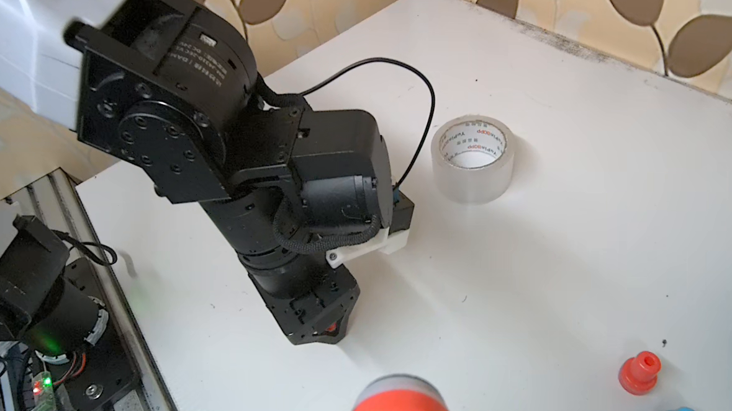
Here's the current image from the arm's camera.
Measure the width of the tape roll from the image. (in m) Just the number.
0.09
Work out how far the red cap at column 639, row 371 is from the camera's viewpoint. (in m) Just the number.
0.34
